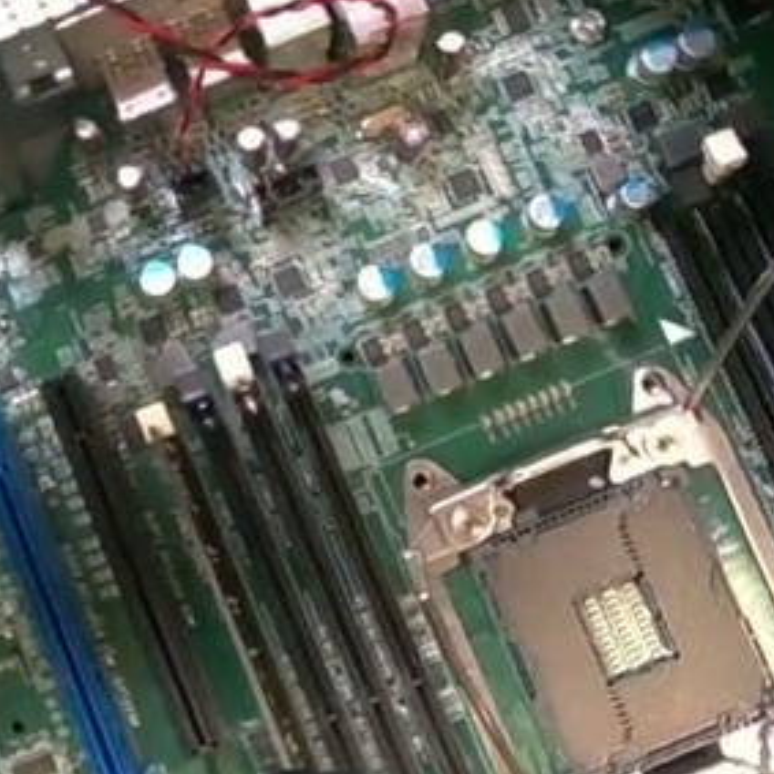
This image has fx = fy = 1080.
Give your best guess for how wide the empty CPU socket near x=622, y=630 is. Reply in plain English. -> The width of the empty CPU socket near x=622, y=630 is 49 millimeters.
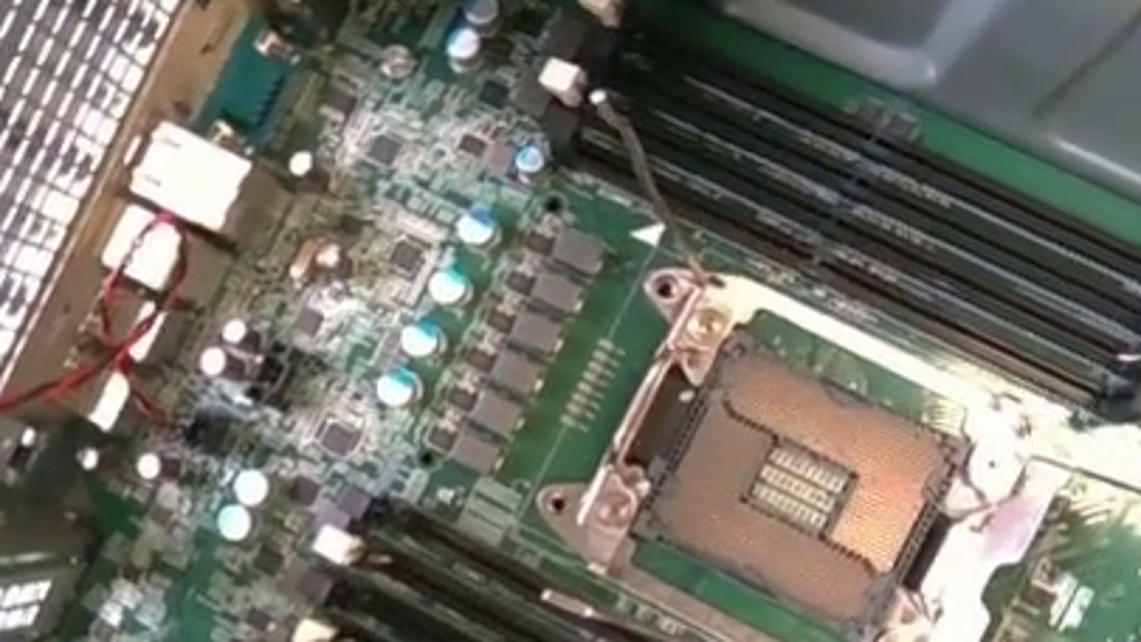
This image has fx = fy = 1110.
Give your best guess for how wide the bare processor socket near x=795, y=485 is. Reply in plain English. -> The width of the bare processor socket near x=795, y=485 is 60 millimeters.
